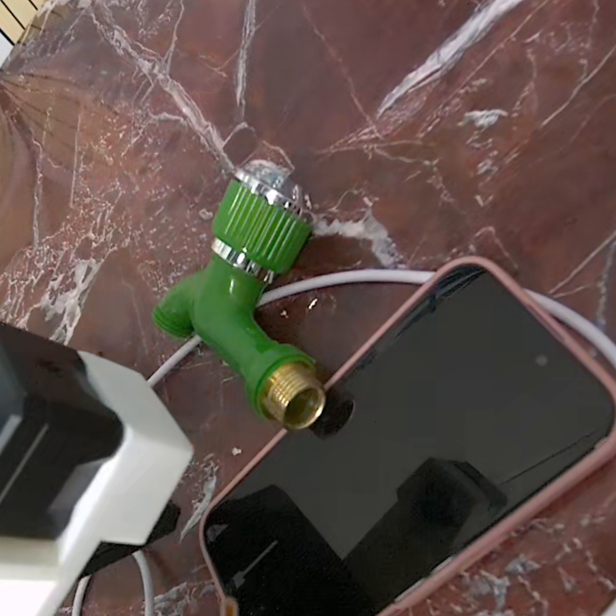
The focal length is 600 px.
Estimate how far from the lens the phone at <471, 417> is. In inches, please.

The camera is 7.5 inches from the phone at <471, 417>.

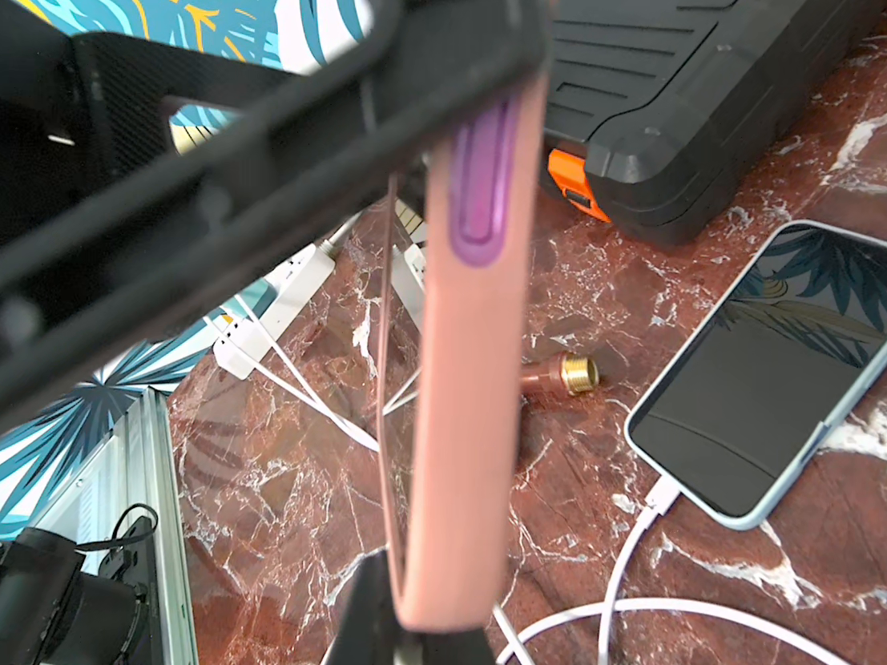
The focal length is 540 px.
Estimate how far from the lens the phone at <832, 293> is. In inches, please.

The camera is 10.7 inches from the phone at <832, 293>.

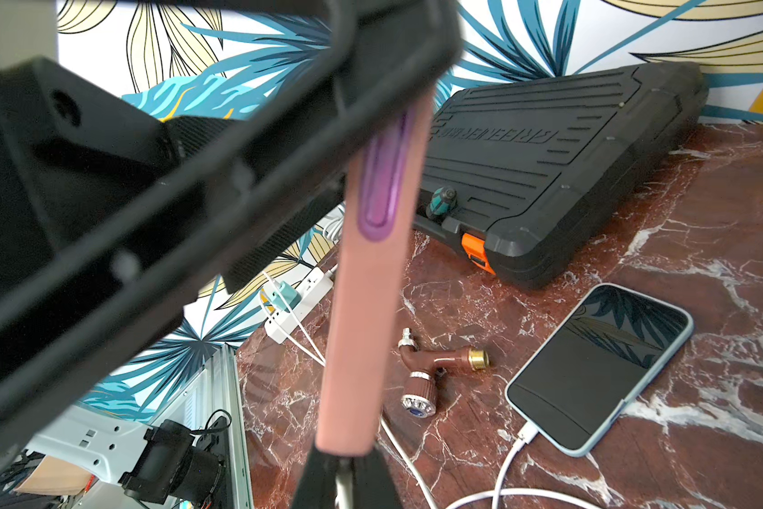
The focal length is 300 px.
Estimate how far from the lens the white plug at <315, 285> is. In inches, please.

The camera is 23.8 inches from the white plug at <315, 285>.

